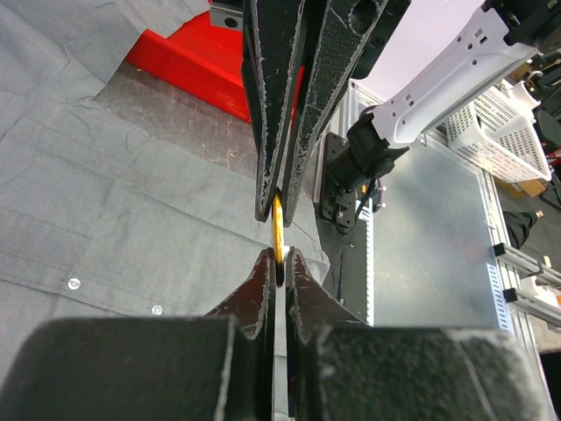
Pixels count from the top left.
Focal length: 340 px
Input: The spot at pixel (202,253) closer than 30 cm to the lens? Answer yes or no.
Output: No
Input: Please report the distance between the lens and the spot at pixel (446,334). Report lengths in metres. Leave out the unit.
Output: 0.033
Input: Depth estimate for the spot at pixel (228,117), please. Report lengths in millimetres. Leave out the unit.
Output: 566
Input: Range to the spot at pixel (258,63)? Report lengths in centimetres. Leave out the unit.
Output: 11.4
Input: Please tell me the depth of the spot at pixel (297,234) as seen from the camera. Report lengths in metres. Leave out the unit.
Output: 0.523
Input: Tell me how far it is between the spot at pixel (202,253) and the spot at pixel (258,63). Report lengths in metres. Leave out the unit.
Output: 0.352
